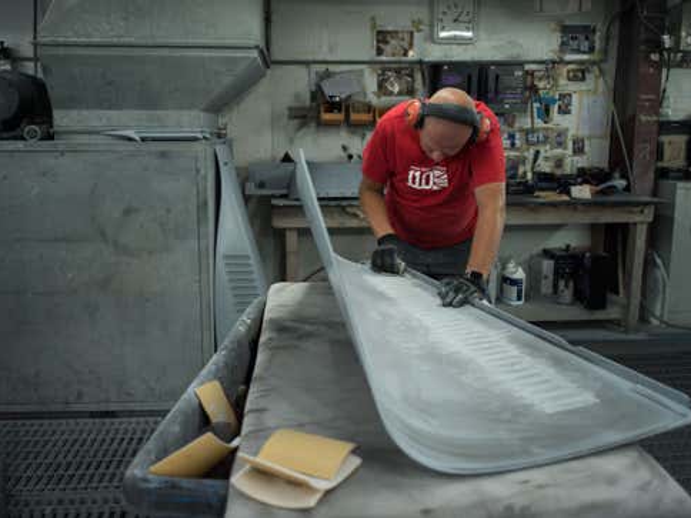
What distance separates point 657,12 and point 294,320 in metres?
3.57

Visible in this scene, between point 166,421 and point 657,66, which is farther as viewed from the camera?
point 657,66

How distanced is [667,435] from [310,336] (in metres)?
1.70

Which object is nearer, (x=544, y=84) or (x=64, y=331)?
(x=64, y=331)

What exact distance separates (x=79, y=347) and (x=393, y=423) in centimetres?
214

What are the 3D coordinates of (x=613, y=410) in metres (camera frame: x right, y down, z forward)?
(0.37, 0.21, 0.81)

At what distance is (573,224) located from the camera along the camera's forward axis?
4080 millimetres

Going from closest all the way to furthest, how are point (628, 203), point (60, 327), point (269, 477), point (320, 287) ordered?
point (269, 477) → point (320, 287) → point (60, 327) → point (628, 203)

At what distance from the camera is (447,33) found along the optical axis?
3751mm

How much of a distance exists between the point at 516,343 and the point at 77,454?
5.61 feet

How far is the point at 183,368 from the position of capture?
2513mm

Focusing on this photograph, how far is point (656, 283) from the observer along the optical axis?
3.87 m

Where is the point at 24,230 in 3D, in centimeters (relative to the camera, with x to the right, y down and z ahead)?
(-131, -12, 238)

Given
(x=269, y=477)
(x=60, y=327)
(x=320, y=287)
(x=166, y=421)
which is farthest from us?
(x=60, y=327)

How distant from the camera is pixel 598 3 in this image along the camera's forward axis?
12.6ft

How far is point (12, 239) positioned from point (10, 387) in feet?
2.06

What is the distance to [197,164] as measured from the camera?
2425 mm

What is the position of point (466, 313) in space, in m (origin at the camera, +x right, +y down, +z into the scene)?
(0.26, 0.12, 1.28)

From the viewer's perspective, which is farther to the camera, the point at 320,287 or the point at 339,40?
the point at 339,40

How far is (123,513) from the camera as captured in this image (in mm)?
1743

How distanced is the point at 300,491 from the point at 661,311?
3.82 m

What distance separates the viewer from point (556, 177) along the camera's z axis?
150 inches

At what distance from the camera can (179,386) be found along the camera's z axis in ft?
8.28
